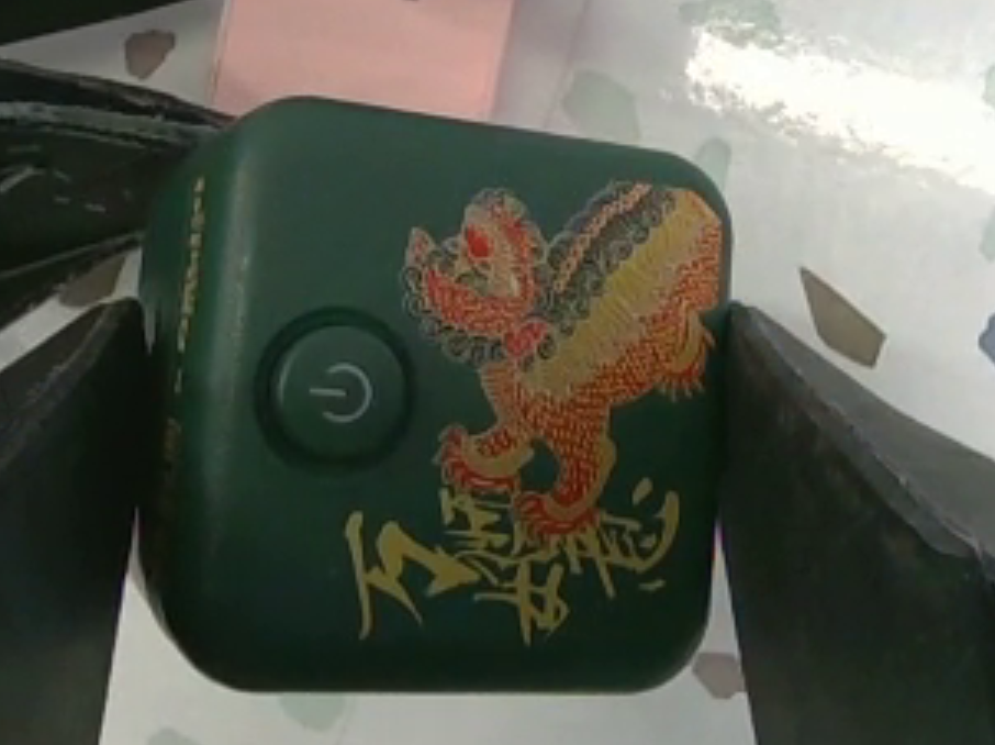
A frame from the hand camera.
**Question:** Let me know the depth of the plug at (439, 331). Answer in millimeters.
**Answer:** 124 millimeters

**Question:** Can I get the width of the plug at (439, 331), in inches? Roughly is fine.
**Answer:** 2 inches

